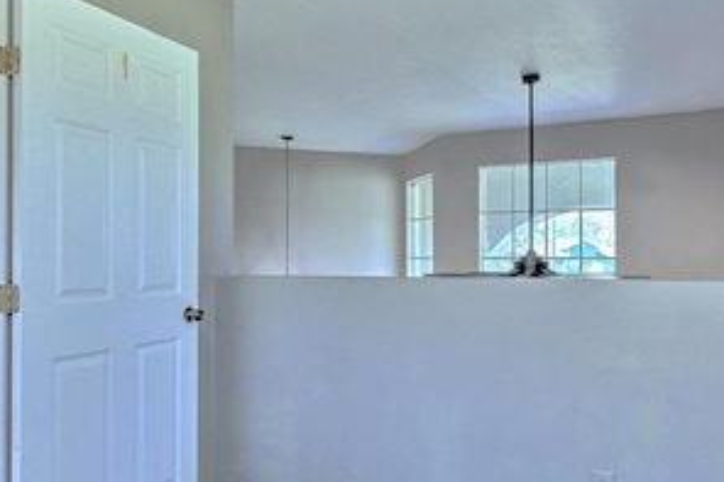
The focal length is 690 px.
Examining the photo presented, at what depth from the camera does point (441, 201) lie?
733cm

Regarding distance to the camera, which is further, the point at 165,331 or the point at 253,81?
the point at 253,81

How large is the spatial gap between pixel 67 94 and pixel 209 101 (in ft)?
3.15

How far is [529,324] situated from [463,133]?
4.65m

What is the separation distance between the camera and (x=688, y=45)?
3.87m

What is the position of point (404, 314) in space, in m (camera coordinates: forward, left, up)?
(2.91, -0.19, -0.31)

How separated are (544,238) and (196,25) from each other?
4.32 meters

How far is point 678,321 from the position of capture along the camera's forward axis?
2342 millimetres

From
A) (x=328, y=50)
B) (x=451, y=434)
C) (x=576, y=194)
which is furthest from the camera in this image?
(x=576, y=194)

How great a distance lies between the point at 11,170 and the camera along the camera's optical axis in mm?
2285

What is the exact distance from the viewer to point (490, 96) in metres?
5.35

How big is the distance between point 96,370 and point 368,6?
2.14m

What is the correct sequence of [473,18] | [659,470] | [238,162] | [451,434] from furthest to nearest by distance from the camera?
[238,162], [473,18], [451,434], [659,470]

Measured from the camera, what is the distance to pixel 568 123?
625 cm

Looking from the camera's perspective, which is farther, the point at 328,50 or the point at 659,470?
the point at 328,50

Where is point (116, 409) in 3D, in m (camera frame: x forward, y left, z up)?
(2.60, 0.89, -0.62)

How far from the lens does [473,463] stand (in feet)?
8.91

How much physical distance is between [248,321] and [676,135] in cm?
427

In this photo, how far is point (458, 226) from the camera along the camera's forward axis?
7.15 m

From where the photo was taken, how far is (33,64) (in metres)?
2.33

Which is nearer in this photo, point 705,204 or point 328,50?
point 328,50

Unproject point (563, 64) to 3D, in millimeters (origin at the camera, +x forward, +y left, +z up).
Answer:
(4369, -1315, 1131)

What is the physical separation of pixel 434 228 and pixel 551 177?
148 centimetres
